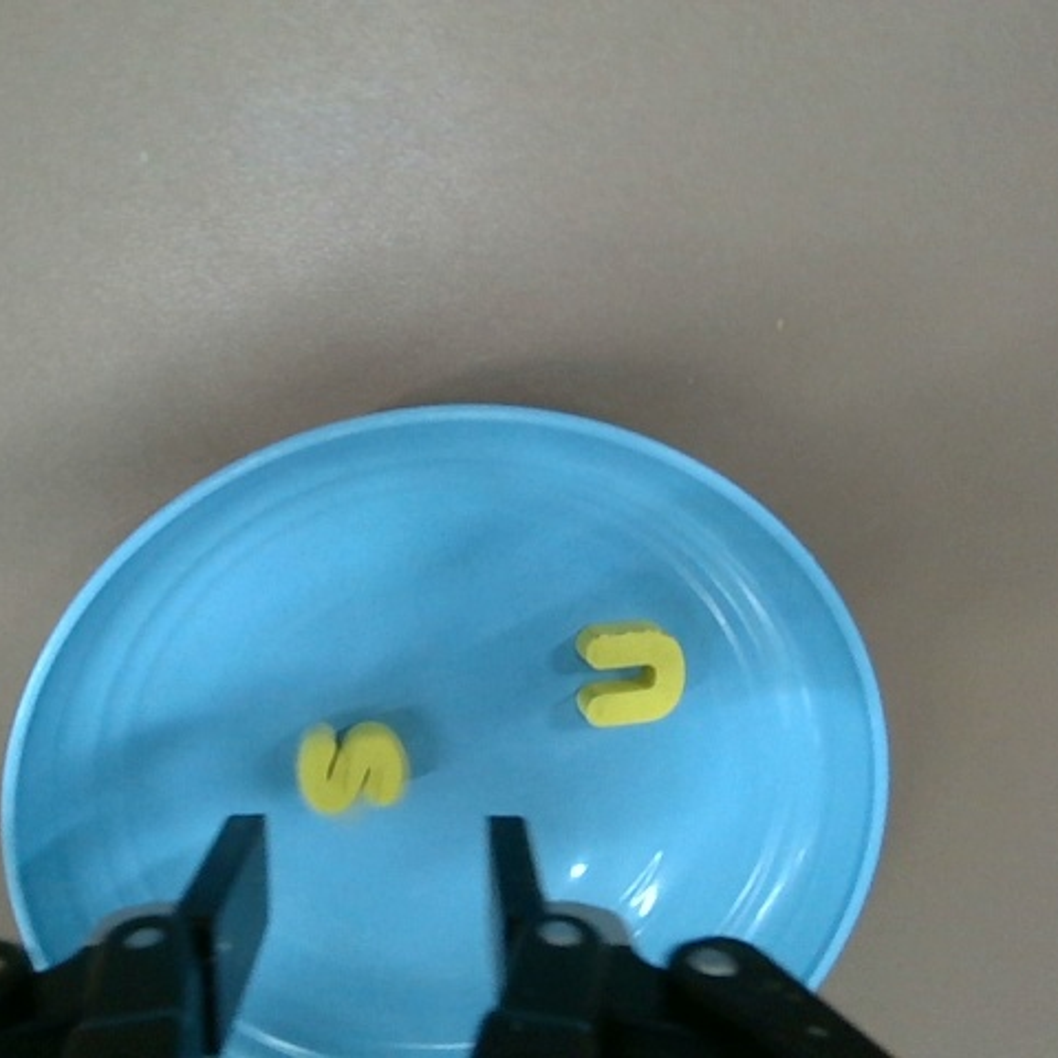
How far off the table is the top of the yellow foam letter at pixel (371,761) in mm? 15
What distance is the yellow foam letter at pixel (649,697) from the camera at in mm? 196
